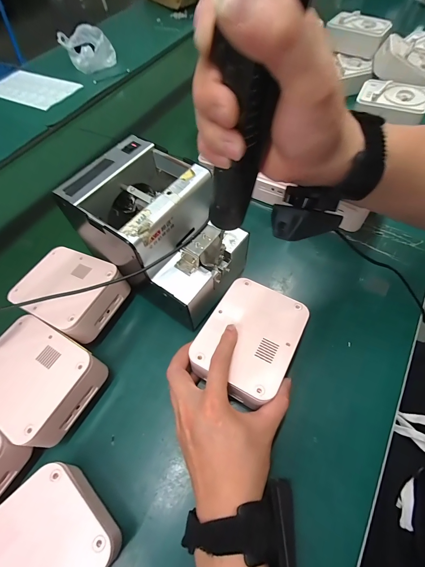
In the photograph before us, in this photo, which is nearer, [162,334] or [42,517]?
[42,517]

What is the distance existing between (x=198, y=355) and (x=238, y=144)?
202 millimetres

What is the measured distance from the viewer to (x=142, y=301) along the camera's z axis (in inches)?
15.04

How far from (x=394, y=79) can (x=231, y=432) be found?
710 mm

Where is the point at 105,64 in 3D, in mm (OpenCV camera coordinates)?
(-318, -652, 811)

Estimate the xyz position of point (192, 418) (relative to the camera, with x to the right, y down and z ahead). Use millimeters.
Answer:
(-17, 120, 242)

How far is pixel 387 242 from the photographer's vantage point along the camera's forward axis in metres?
0.41

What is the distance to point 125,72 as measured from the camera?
78.3 cm

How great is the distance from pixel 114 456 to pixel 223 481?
0.14 m

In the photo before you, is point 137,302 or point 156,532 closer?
point 156,532

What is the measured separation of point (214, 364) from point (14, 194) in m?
0.59

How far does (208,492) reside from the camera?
0.22m

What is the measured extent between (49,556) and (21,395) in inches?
5.32

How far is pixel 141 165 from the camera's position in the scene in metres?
0.34

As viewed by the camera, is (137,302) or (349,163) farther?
(137,302)

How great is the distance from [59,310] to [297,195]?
0.941 feet

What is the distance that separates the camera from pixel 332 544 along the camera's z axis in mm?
254

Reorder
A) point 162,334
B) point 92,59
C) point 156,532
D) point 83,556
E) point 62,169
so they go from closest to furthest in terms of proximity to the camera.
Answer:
point 83,556
point 156,532
point 162,334
point 62,169
point 92,59

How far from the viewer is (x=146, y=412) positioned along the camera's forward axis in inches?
12.45

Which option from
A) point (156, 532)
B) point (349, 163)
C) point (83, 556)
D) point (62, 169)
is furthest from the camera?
point (62, 169)

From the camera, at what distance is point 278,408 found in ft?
0.86

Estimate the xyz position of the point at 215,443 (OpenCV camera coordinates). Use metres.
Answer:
(0.003, 0.132, 0.225)

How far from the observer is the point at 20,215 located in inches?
19.14
